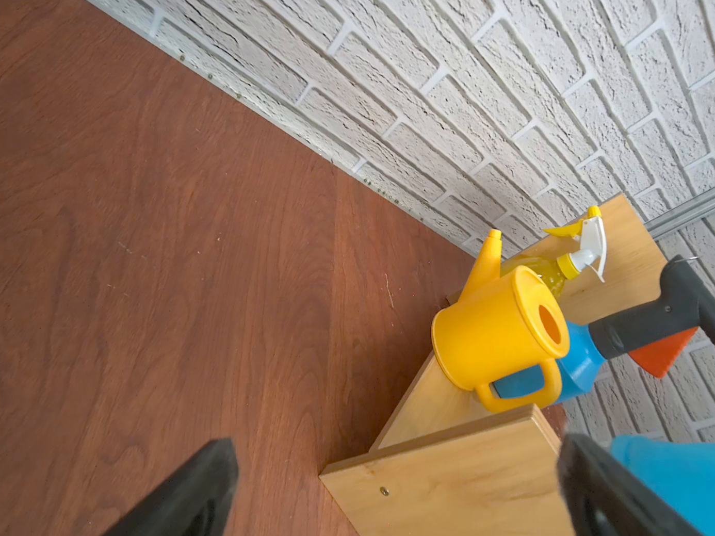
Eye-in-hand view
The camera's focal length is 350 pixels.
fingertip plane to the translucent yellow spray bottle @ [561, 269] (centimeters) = 34
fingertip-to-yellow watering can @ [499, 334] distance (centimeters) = 27
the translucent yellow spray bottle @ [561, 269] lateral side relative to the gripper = right
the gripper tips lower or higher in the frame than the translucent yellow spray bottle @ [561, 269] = lower
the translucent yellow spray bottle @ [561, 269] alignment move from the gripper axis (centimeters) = right 21, down 14
